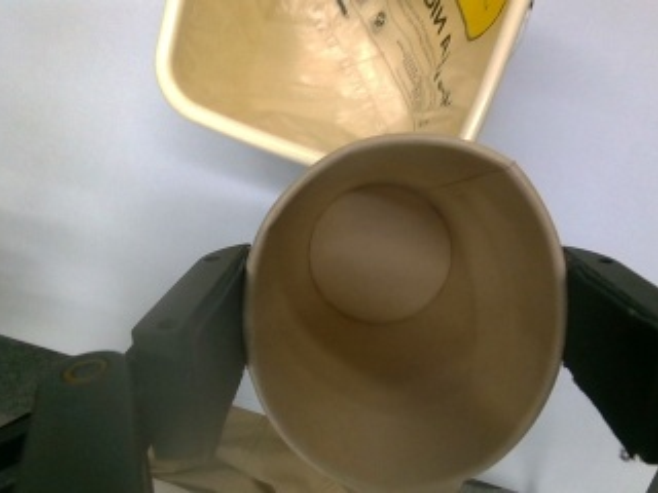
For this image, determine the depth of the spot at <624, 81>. Roughly 33.1 centimeters.
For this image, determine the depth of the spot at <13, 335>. Roughly 40.6 centimeters.
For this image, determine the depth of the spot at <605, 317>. Roughly 7.5 centimeters.
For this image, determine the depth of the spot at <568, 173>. Roughly 34.7 centimeters.
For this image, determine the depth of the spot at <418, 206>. Roughly 15.9 centimeters.
